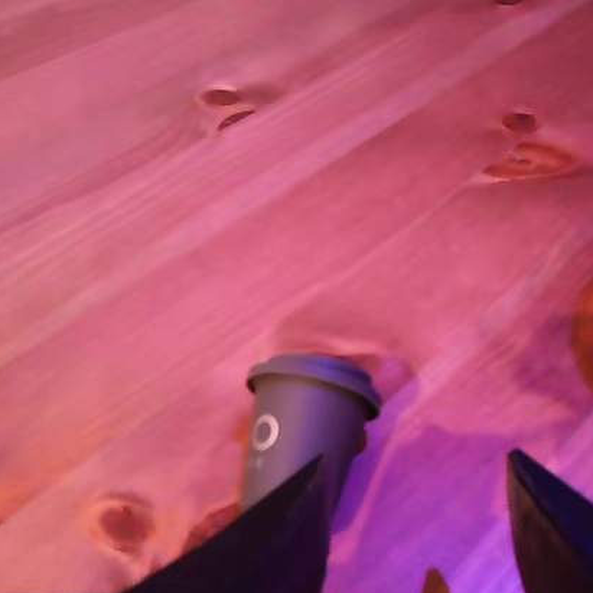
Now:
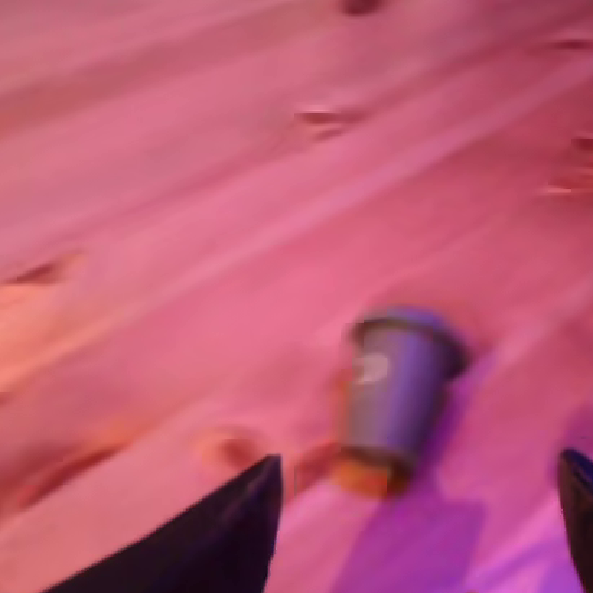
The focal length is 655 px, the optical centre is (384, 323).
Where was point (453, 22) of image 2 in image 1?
out of view
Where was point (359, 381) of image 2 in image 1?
[252, 445]
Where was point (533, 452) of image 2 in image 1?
[453, 499]
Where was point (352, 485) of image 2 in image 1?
hidden
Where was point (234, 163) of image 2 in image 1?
[129, 160]
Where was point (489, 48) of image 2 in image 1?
[418, 5]
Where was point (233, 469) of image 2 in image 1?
[119, 544]
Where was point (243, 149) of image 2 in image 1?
[139, 141]
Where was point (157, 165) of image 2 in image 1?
[41, 165]
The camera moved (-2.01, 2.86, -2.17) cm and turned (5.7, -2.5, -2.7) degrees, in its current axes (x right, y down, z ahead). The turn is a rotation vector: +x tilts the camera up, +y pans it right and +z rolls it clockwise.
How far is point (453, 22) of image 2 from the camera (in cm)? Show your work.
Same point in image 1: out of view, so can't triangulate
Estimated depth ≈ 39.9 cm
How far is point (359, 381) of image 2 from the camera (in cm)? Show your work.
Same point in image 1: (252, 445)
Lens distortion: small
Without the rotation = (252, 445) rotated by (-5.7, 2.5, 2.7) degrees = (272, 507)
Disparity in y = 507 - 381 = 126 px
Pixels from centre = 507 - 323 = 184 px
Depth = (focal length · move down - pixels from centre · move ahead) / disparity = (655 · 2.86 - 184 · (-2.17)) / 126 = (1873.3 - (-399.28)) / 126 = 2272.58 / 126 = 18.0 cm
